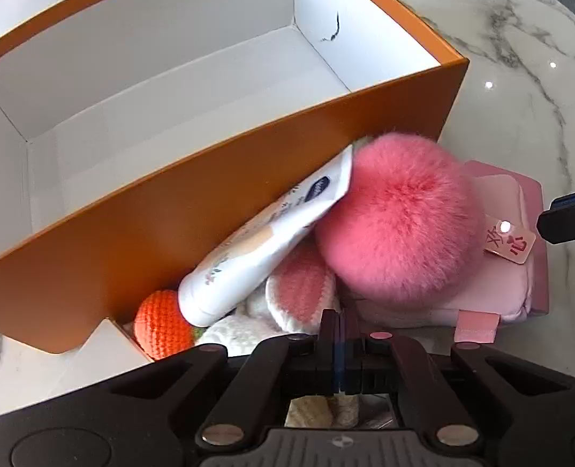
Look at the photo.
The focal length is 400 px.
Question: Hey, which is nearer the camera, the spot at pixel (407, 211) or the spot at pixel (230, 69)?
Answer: The spot at pixel (407, 211) is nearer.

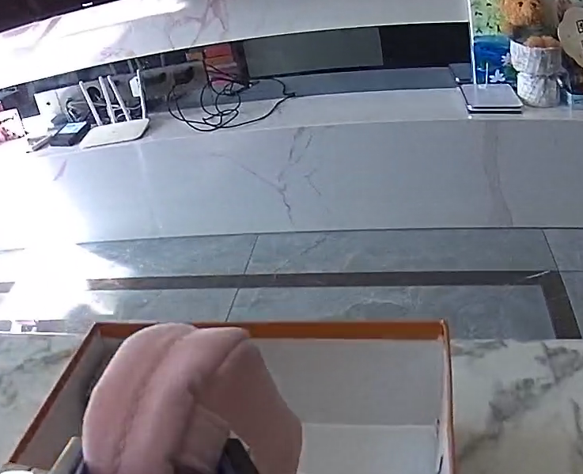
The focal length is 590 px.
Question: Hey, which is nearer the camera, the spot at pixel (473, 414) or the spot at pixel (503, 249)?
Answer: The spot at pixel (473, 414) is nearer.

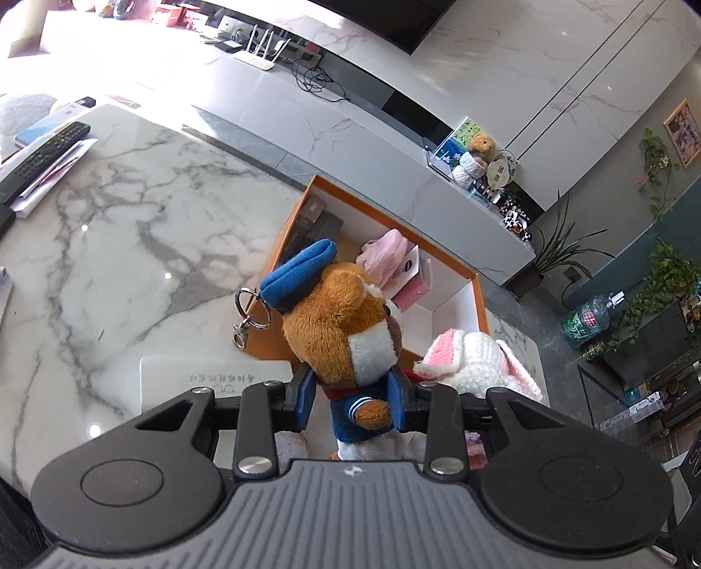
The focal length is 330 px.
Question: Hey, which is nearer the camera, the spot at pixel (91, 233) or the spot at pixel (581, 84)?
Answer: The spot at pixel (91, 233) is nearer.

